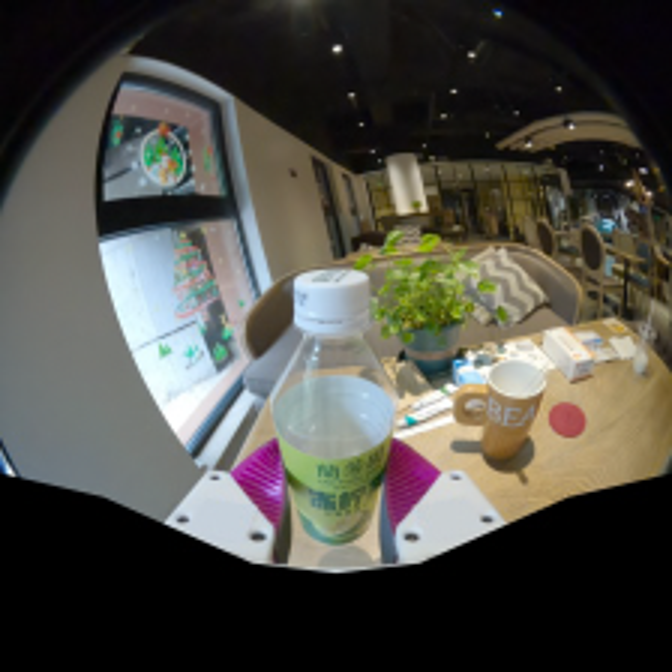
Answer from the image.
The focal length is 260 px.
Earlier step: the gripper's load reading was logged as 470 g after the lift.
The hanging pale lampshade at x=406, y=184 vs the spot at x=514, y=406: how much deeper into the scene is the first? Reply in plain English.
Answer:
4174 mm behind.
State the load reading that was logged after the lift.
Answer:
The load reading logged after the lift was 470 g.
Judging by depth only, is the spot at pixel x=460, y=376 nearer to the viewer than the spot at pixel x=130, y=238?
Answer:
yes
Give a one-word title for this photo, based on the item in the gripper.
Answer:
Bottle
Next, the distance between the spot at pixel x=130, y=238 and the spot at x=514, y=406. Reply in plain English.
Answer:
Around 1255 mm.
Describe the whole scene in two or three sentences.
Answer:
A gripper with purple fingers holds a clear plastic bottle with a white cap in front of a wooden table. On the table are a potted green plant, a mug with lettering, a red disc and some small boxes and papers. Behind it are a padded seat with a zigzag-patterned cushion, a window with festive decorations, and a dim room with ceiling lights.
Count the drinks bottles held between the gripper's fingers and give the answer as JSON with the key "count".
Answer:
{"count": 1}
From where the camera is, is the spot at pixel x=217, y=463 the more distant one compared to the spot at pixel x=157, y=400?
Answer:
yes
